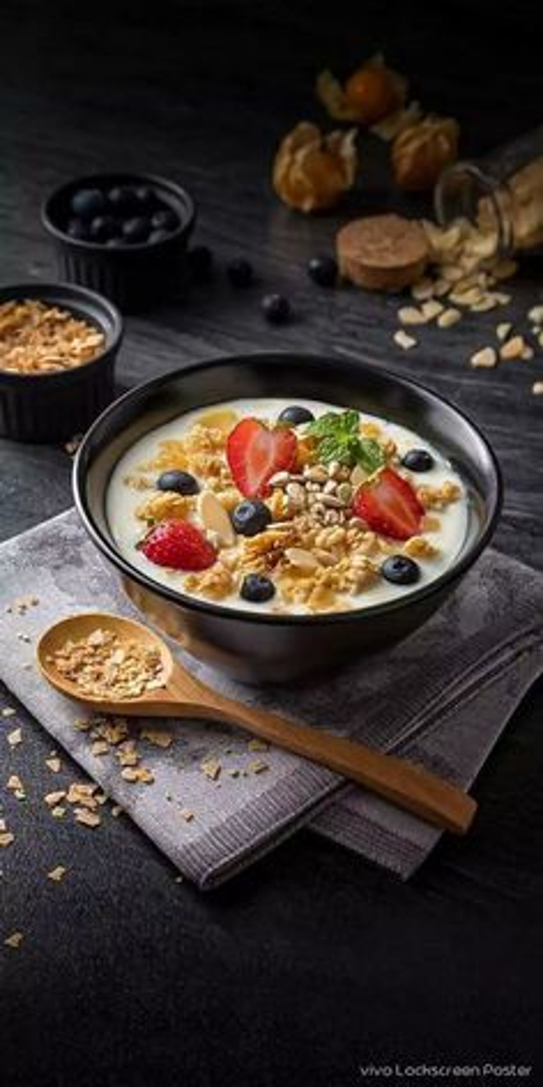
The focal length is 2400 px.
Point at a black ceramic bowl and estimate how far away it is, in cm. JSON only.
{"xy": [254, 629], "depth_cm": 80.0}
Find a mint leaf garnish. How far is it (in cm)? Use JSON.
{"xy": [346, 441], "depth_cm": 87.2}
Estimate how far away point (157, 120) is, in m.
1.262
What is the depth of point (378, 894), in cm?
79.0
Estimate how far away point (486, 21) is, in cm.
134.7
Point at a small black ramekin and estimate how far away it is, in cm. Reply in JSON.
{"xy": [127, 261], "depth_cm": 107.3}
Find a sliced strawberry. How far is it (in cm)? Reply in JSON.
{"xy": [258, 454], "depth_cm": 87.3}
